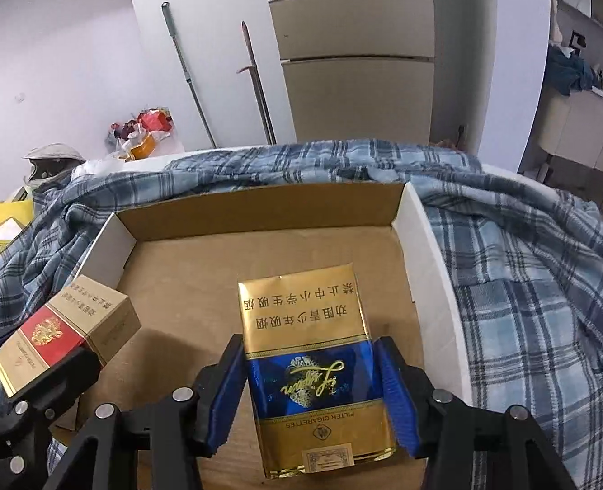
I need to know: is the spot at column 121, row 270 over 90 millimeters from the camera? yes
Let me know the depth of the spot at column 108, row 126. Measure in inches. 86.7 inches
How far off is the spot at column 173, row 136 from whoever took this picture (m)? 2.420 meters
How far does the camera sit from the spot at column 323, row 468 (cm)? 8.2 centimeters
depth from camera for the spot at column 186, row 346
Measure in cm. 15.7 centimeters
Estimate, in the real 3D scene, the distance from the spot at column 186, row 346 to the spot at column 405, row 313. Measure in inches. 5.4 inches
